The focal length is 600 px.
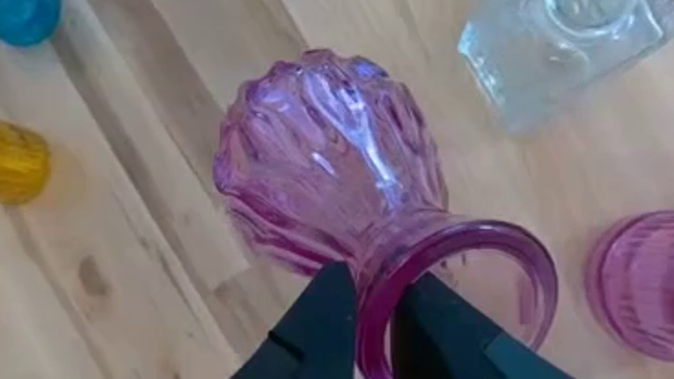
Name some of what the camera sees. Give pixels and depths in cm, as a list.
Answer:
- pink ribbed vase (328, 156): 13.1 cm

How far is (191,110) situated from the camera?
44.9 cm

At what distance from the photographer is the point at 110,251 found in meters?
0.444

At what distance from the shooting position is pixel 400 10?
11.64 inches

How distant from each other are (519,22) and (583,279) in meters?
0.128

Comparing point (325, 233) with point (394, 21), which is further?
point (394, 21)

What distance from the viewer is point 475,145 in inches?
11.35

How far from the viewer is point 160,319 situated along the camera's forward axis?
438 millimetres

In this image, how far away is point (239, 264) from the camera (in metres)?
0.437

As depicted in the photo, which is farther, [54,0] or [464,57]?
[54,0]

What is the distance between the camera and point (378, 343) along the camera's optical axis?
9.2cm

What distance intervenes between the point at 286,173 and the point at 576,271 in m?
0.195

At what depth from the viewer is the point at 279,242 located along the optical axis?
136 millimetres

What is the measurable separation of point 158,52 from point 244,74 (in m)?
0.071

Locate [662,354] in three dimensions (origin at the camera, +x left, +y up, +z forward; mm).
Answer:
(-129, -66, 241)

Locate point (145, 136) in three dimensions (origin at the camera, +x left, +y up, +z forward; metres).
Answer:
(0.147, 0.041, 0.450)

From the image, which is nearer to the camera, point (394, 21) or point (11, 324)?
point (394, 21)

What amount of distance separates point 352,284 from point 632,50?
172mm
